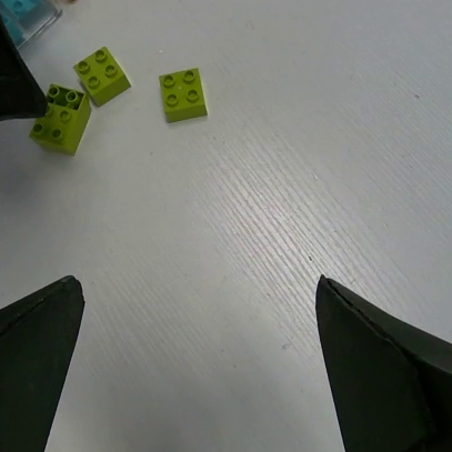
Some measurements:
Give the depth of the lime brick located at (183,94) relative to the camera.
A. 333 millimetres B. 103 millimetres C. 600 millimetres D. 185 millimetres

A

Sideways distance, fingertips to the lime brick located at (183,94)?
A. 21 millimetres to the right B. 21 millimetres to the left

B

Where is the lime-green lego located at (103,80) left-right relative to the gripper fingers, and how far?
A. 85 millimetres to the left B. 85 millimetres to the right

A

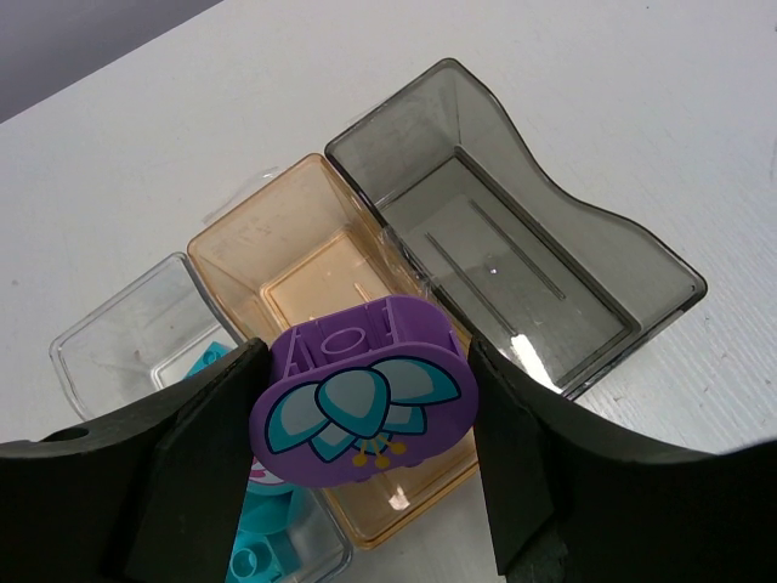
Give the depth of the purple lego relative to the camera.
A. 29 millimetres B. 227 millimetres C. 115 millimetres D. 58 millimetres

C

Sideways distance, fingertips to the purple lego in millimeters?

2 millimetres to the right.

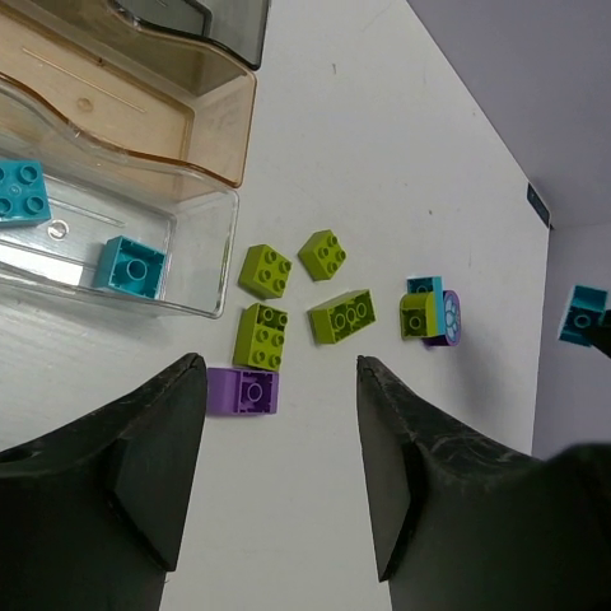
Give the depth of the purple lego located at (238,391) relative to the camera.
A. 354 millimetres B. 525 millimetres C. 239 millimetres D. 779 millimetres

A

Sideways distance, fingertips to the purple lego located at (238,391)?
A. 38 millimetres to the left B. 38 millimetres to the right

A

